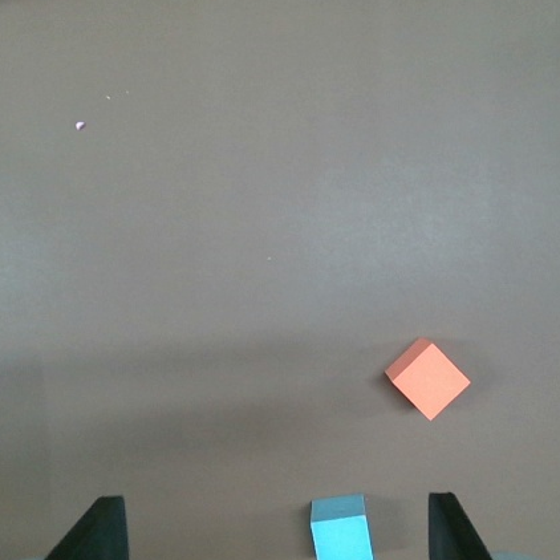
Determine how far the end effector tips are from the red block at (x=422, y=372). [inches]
15.6 in.

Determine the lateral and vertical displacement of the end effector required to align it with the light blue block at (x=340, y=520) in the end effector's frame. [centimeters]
Right: 4.5 cm, down: 21.2 cm.

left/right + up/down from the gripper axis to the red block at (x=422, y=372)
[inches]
Right: 5.1 in, down: 1.8 in.

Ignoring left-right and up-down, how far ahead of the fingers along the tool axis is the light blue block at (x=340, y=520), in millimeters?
375 mm.

